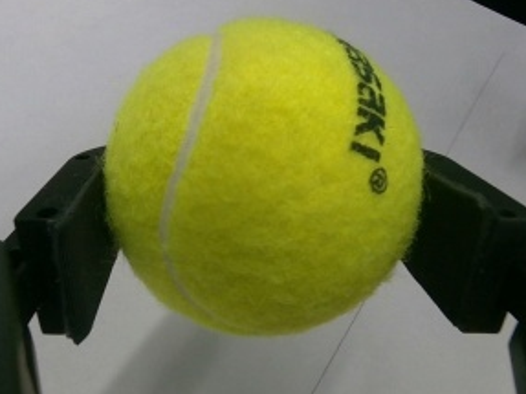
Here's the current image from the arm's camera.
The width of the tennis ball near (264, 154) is 0.062 m.
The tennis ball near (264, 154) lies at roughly 0.065 m from the camera.
